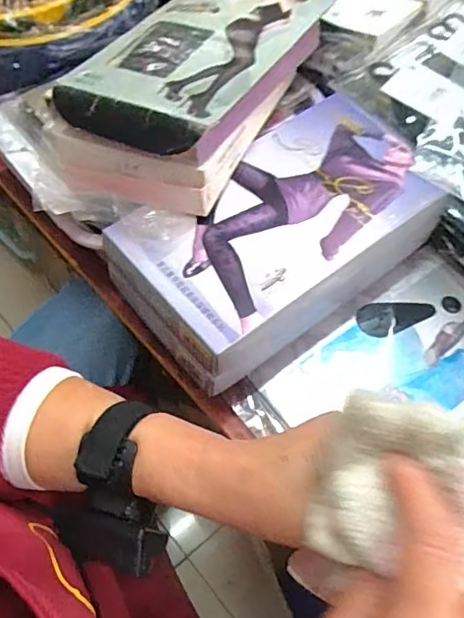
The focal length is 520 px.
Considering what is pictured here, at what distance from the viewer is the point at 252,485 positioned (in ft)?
0.837

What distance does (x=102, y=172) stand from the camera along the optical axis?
1.396ft

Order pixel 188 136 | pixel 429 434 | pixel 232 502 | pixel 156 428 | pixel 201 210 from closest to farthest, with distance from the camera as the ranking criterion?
1. pixel 429 434
2. pixel 232 502
3. pixel 156 428
4. pixel 188 136
5. pixel 201 210

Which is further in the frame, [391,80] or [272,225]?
[391,80]

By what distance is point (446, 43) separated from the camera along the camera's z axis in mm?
536

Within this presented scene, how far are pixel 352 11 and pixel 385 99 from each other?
0.124 metres

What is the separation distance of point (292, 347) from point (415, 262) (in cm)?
16.7

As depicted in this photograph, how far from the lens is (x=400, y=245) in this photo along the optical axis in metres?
0.472

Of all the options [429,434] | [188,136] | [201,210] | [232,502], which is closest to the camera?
[429,434]

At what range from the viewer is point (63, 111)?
407mm

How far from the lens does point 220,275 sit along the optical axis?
0.395 meters

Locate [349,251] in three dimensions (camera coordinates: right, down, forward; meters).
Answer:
(0.091, -0.043, 0.420)

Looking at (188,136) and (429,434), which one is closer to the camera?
(429,434)

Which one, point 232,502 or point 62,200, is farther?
point 62,200

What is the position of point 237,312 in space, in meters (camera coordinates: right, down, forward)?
(0.003, 0.004, 0.380)

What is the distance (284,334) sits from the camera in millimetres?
430

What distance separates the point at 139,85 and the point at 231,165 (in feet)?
0.300

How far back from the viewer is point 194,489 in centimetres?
26.6

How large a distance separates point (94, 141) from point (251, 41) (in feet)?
0.528

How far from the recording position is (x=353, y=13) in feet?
1.835

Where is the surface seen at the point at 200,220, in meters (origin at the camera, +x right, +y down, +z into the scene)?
(-0.027, -0.069, 0.424)

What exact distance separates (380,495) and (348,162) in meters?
0.330

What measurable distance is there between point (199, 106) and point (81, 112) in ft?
0.294
